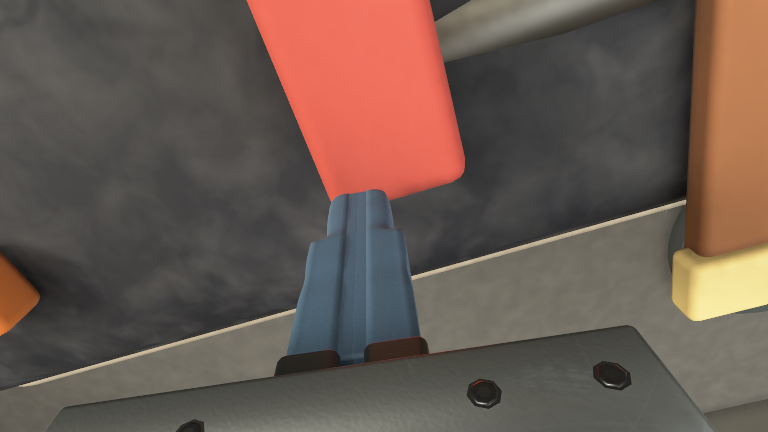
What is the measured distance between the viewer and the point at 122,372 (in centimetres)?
113.4

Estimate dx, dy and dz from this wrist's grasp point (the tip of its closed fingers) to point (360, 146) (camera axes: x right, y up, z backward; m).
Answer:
(-0.002, 0.030, -0.006)

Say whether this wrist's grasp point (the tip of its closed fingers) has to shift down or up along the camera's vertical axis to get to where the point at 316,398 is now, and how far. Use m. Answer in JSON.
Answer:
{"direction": "down", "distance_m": 0.024}

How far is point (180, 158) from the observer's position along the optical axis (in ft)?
0.79

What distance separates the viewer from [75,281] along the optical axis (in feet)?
0.92

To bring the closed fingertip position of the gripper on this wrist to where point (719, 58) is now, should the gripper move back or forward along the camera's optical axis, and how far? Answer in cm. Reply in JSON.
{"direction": "forward", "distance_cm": 5.3}

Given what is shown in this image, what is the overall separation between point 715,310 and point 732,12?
0.616ft

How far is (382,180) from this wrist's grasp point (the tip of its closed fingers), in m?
0.02

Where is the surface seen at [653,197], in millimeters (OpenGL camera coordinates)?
(179, 12, -274)

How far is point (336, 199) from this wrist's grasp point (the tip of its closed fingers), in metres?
0.02

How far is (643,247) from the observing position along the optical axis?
1.00 m

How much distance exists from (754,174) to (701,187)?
0.03m

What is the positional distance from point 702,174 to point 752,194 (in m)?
0.03

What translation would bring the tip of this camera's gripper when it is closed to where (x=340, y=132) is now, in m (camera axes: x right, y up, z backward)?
(-0.009, 0.035, -0.003)

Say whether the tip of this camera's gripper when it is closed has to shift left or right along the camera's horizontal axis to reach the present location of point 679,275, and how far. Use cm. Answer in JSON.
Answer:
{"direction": "right", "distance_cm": 20.7}

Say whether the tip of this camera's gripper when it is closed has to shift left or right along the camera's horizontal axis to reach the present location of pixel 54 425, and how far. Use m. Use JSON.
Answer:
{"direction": "left", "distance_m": 0.045}

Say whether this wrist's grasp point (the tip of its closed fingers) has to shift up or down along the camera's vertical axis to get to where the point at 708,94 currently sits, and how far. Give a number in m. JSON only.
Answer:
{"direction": "up", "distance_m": 0.068}

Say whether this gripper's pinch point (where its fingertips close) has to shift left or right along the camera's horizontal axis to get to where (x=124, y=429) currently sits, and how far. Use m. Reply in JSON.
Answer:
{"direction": "left", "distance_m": 0.032}

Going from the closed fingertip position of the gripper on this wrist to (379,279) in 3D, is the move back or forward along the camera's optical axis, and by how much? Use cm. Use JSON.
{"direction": "back", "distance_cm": 5.4}

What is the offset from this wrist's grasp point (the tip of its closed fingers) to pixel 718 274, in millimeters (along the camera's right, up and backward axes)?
(219, -34, -108)
